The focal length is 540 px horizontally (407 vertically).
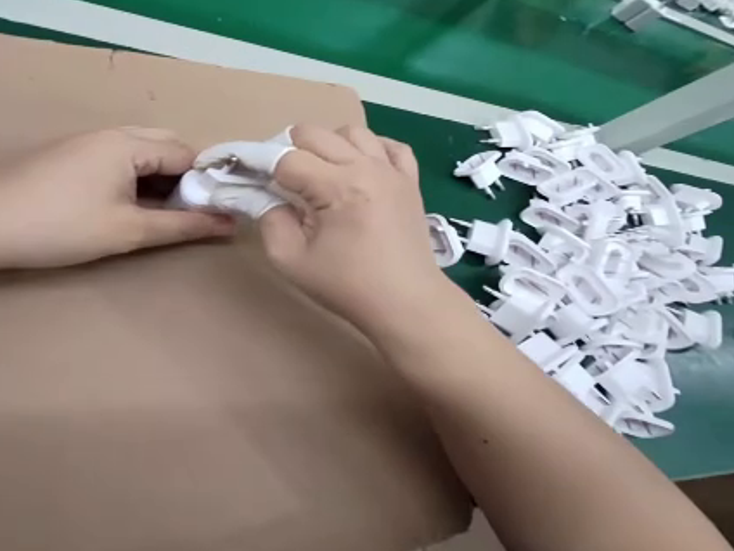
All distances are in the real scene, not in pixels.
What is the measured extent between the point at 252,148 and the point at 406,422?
211 mm

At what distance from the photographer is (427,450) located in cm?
33.0

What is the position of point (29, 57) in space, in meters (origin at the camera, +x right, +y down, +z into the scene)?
(-0.197, -0.166, 0.269)

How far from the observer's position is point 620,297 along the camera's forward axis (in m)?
0.40

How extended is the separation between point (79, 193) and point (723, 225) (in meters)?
0.69

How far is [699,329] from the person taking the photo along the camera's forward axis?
1.607 feet

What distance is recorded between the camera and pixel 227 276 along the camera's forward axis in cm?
30.1

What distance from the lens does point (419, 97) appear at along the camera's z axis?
0.43m

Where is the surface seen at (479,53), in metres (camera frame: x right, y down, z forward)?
(0.121, -0.311, 0.535)

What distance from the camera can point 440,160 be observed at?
1.403 ft

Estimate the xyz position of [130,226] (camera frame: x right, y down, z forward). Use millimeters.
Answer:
(-106, -29, 234)

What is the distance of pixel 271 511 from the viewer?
274 mm

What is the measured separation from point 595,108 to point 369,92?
13.50 inches

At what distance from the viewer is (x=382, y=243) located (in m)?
0.23

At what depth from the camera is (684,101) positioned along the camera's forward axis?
1.570ft
